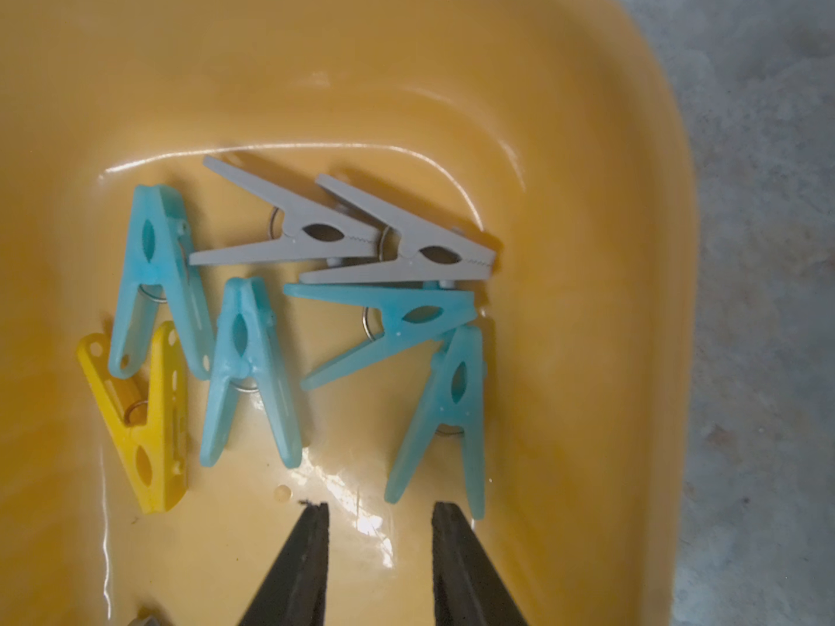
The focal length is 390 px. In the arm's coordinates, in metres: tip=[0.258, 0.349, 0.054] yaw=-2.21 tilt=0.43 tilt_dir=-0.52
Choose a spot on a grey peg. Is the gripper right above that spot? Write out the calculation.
Grey peg: at (348, 237)
Going straight down, the gripper lands at: (388, 464)
Error right in the picture ≈ -0.012 m
Error up in the picture ≈ 0.065 m
Picture right, in the arm's axes = (cos(yaw), sin(yaw)) = (cos(-2.21), sin(-2.21)) = (-0.597, -0.803)
Picture up, in the arm's axes = (-sin(yaw), cos(yaw)) = (0.803, -0.597)
Move = error right × picture right + error up × picture up = -0.012 × (-0.597, -0.803) + 0.065 × (0.803, -0.597) = (0.059, -0.029) m
Target = tip + move = (0.258, 0.349) + (0.059, -0.029) = (0.317, 0.320) m
Distance to move = √(0.059² + (-0.029)²) = 0.066 m
Lined up (within 0.02 m)? 0.066 ≥ 0.02, so no
